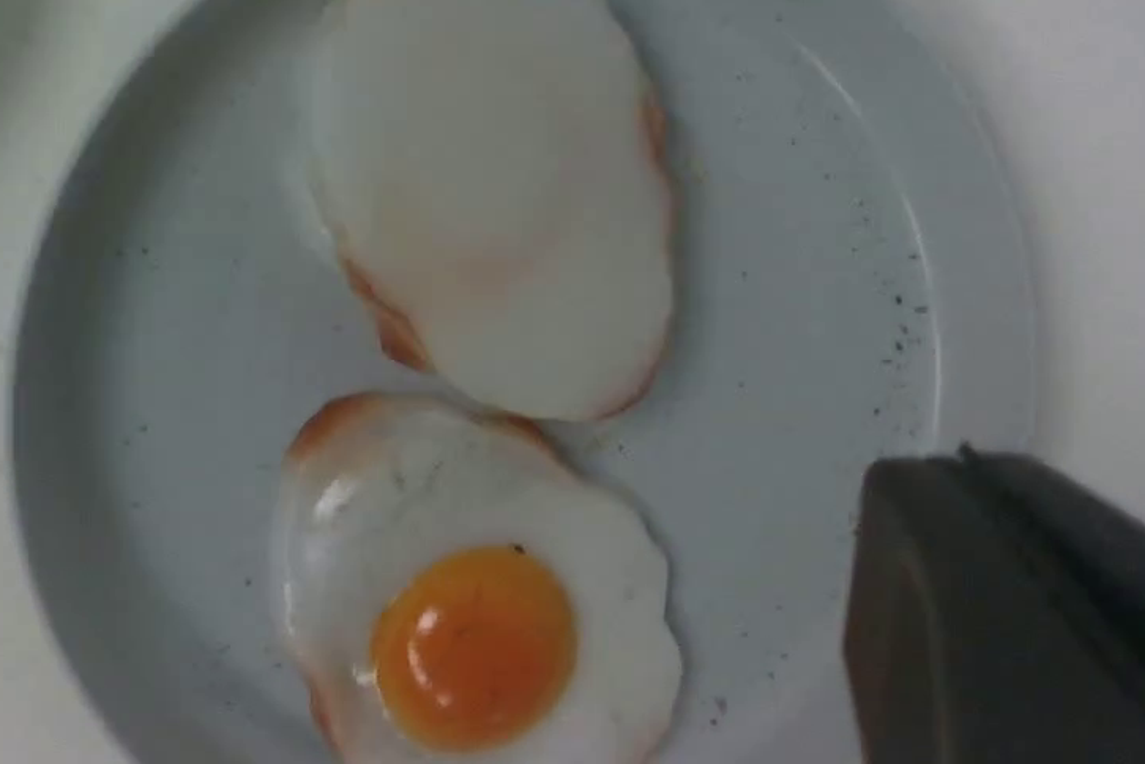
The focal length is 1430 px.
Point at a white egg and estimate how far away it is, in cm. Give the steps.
Location: (464, 584)
Opposite edges: (270, 578), (666, 578)
Apparent size = 666 - 270 = 396 px
Physical size: about 7.7 cm
Distance = focal length * physical size / apparent size = 1430 * 7.7 / 396 = 27.8 cm
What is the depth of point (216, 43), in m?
0.25
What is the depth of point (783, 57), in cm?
27.6
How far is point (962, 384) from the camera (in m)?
0.28
